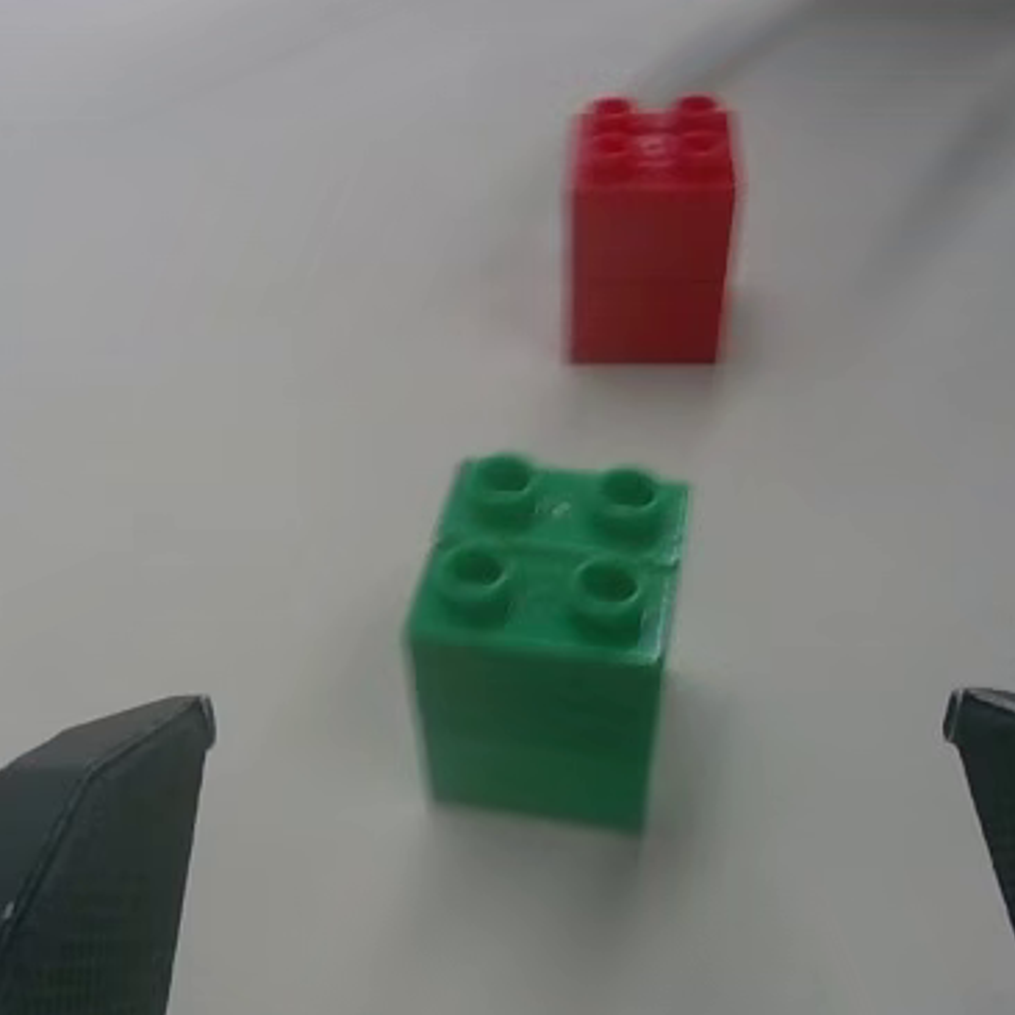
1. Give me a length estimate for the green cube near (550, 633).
Around 4.8 cm.
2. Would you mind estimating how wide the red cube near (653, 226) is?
Around 2.9 cm.
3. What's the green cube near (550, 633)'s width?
Around 3.1 cm.
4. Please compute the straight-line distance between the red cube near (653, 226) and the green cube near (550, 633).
Around 10.4 cm.
